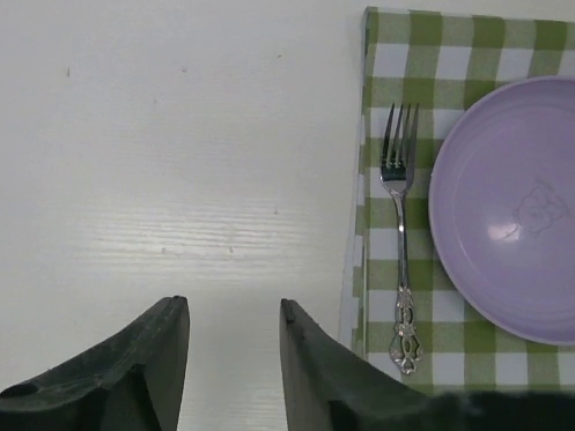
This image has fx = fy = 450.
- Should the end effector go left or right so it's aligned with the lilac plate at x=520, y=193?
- right
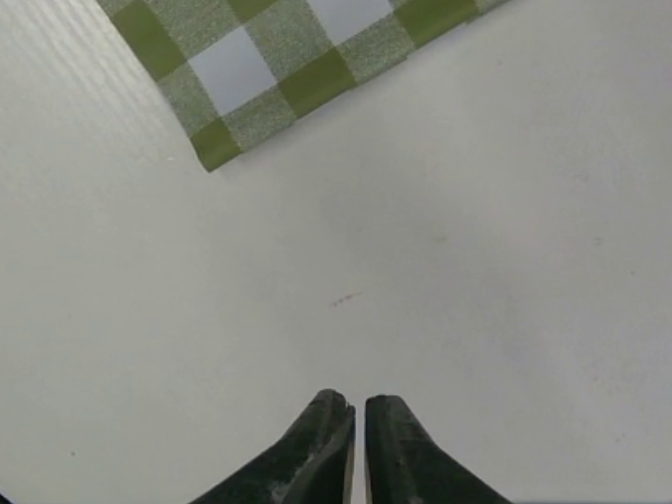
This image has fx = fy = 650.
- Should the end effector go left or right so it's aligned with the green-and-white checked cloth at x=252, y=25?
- left
